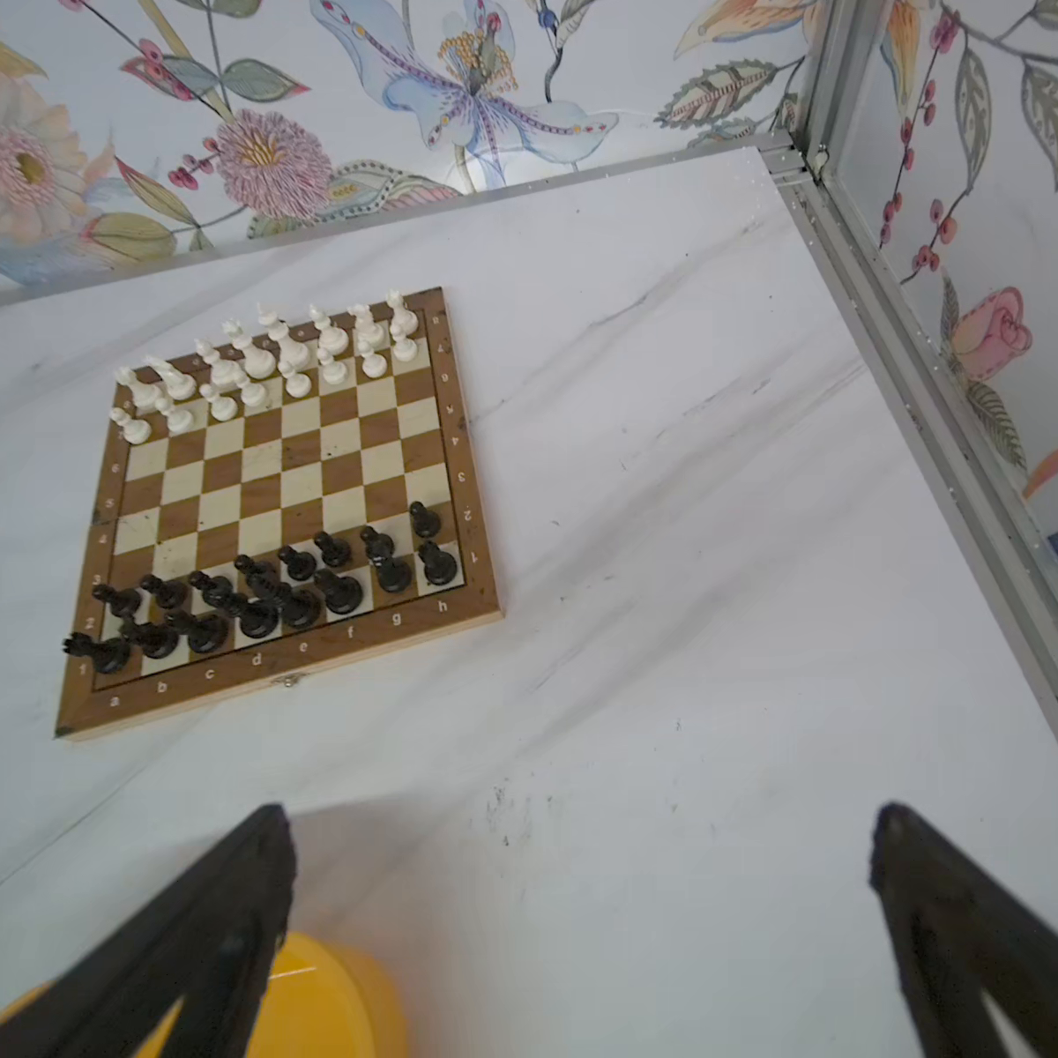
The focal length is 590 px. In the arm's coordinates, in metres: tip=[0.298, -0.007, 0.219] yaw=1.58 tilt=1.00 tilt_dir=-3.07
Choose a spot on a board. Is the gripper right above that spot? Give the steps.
Board: at (294, 477)
Where the gripper would land: (616, 858)
Gap right in the image ≈ -0.190 m
Gap up in the image ≈ 0.194 m
Image right, in the arm's axes = (cos(yaw), sin(yaw)) = (cos(1.58), sin(1.58)) = (-0.009, 1.000)
Image up, in the arm's axes = (-sin(yaw), cos(yaw)) = (-1.000, -0.009)
Move = gap right · image right + gap up · image up = -0.190 · (-0.009, 1.000) + 0.194 · (-1.000, -0.009) = (-0.192, -0.192) m
Target = tip + move = (0.298, -0.007) + (-0.192, -0.192) = (0.106, -0.199) m
Length of the move = √((-0.192)² + (-0.192)²) = 0.272 m
Lined up (within 0.02 m)? 0.272 ≥ 0.02, so no
